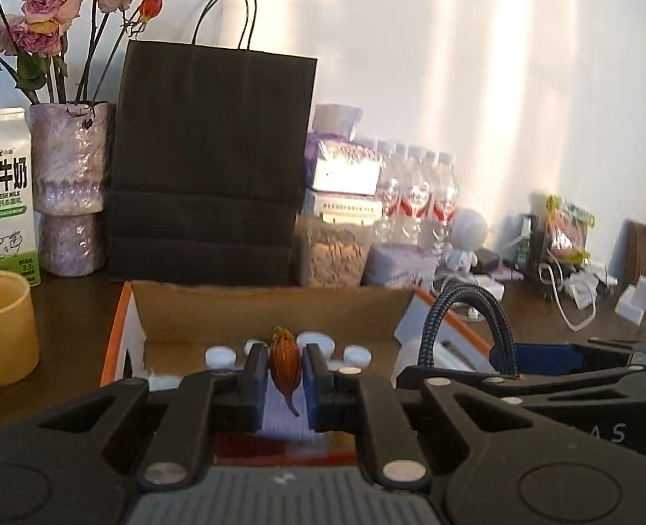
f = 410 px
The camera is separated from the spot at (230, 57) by 18.5 inches.
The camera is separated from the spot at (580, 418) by 4.1 inches.
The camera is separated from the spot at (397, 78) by 25.8 inches.
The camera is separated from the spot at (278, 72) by 19.2 inches.
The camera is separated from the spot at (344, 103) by 25.3 inches.
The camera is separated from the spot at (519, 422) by 2.9 inches.
